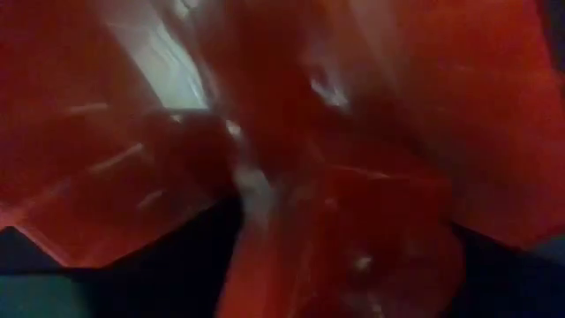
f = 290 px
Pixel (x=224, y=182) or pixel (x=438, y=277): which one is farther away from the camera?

pixel (x=224, y=182)

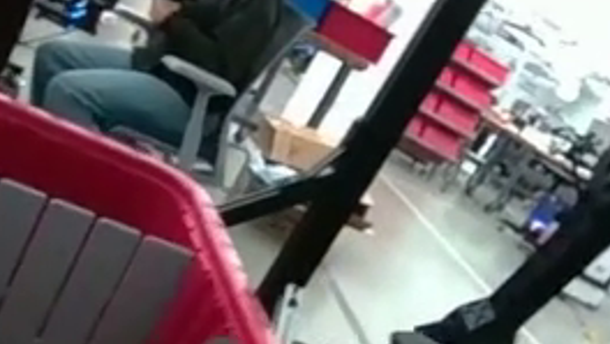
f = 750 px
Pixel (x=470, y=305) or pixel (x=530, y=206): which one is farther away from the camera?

pixel (x=530, y=206)

